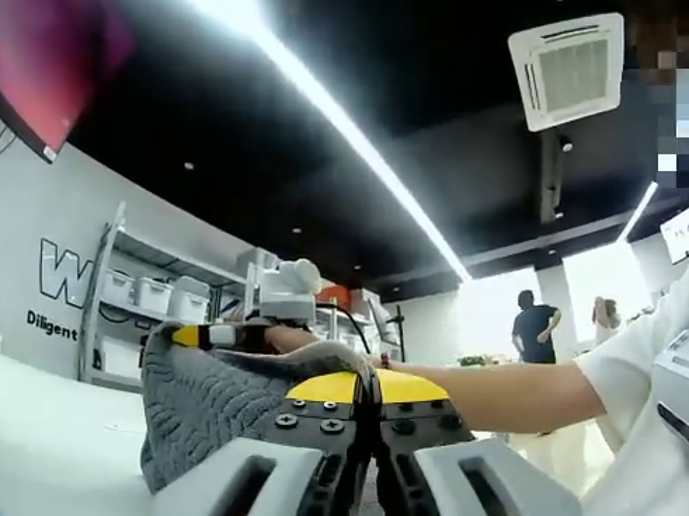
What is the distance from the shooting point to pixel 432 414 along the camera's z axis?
76 mm

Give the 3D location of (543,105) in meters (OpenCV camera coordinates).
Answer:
(1.440, -1.090, 1.584)

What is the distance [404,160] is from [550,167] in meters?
1.630

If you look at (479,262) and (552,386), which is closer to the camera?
(552,386)

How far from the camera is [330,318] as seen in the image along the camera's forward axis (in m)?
4.077

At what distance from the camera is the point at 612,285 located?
403.8cm

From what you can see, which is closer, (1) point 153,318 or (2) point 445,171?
(1) point 153,318

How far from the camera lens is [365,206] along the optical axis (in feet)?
10.996

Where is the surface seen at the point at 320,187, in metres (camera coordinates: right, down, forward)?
(-0.250, -0.725, 2.988)

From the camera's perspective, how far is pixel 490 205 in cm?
328.7

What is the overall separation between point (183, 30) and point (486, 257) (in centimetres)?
522.4

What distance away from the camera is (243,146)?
7.824ft

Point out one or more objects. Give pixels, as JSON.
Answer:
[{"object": "white table", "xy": [23, 436]}, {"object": "grey knitted towel", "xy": [212, 408]}]

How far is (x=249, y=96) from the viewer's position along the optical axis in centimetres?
190.6

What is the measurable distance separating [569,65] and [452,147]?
1.335 meters

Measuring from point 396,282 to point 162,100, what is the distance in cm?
498.8

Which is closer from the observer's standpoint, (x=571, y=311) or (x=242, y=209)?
(x=242, y=209)

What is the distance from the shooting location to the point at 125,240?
6.443 feet
